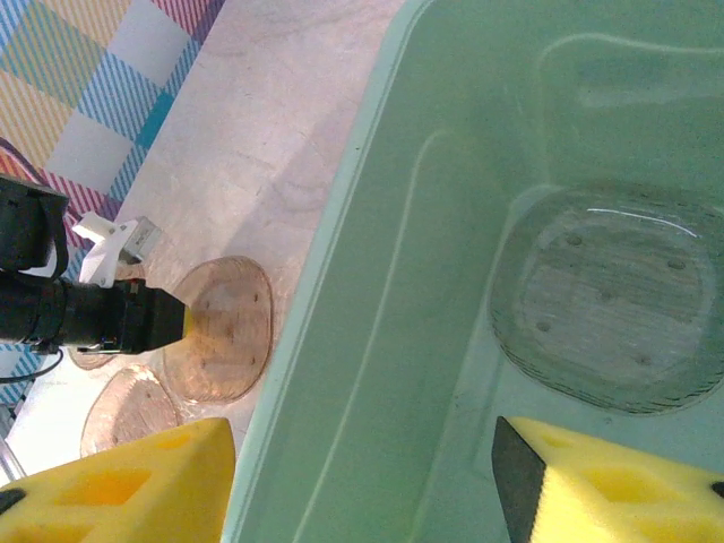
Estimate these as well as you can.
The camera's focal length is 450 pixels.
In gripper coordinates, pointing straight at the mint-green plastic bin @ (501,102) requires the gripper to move up.
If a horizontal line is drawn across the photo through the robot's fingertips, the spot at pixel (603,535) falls below it.
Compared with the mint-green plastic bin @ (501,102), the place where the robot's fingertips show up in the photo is lower.
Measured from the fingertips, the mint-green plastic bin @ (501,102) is 8.8 inches away.
